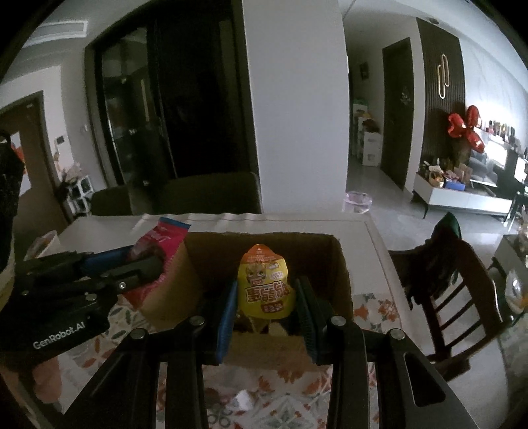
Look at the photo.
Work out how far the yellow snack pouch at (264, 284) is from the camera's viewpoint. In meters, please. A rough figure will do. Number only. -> 0.11
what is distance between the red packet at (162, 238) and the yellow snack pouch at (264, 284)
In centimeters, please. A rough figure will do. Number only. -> 9
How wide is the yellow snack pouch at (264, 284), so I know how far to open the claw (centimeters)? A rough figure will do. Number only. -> 3
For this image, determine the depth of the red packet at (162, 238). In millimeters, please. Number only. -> 141
